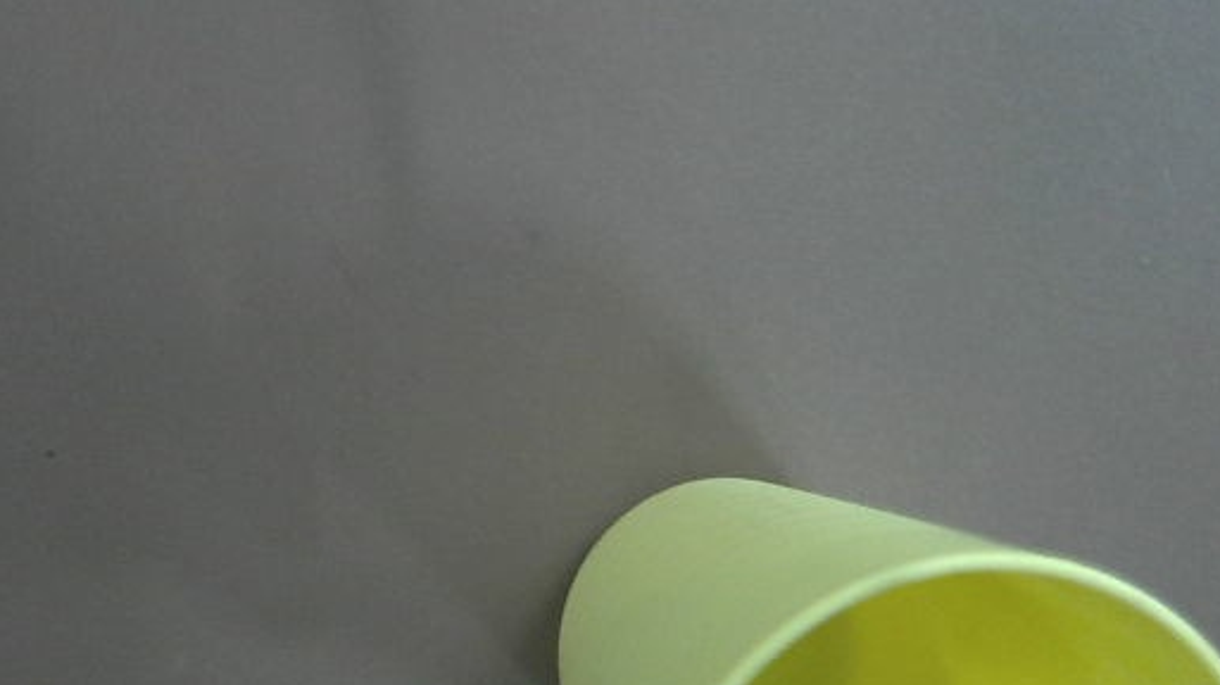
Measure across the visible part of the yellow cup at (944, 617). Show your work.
Physical size: about 8.5 cm
Opposite edges: (564, 617), (1178, 617)
Size in the image = 1178 - 564 = 614 px
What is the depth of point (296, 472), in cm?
18.1
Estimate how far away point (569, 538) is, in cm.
18.6
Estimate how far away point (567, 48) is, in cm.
18.8
